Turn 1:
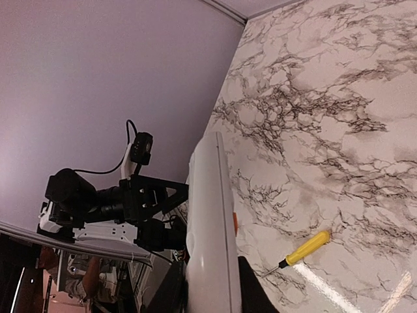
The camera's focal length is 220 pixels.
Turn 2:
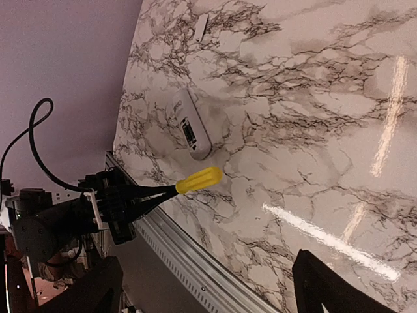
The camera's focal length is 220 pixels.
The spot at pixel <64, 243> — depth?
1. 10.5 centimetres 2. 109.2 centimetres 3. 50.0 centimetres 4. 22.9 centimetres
4.
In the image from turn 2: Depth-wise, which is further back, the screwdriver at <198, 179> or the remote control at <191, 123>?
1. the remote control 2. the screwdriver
1.
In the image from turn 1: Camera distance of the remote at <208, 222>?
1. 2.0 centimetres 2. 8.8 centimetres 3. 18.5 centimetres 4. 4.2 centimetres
2.
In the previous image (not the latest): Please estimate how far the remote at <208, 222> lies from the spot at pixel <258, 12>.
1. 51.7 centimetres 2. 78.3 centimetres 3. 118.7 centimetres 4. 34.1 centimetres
2.
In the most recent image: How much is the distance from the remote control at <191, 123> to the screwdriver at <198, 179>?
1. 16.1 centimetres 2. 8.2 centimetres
1.
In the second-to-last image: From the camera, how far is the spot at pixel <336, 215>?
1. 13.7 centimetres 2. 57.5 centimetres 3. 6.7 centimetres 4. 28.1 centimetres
4.
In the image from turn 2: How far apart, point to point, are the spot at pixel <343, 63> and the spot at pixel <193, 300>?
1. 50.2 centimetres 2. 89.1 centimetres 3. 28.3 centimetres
1.
